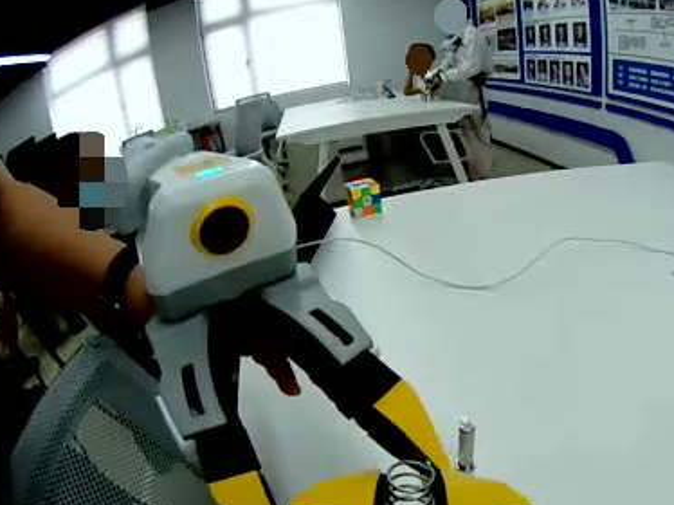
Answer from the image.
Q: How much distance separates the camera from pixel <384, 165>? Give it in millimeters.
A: ~2969 mm
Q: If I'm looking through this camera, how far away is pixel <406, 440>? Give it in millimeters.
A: ~138 mm
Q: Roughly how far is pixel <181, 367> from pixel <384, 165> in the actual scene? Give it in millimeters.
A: ~2947 mm
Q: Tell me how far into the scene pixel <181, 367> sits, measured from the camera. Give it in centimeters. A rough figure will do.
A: ~15 cm
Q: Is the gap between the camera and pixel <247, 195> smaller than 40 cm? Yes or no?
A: Yes
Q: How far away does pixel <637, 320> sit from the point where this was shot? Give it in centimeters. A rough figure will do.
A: ~33 cm
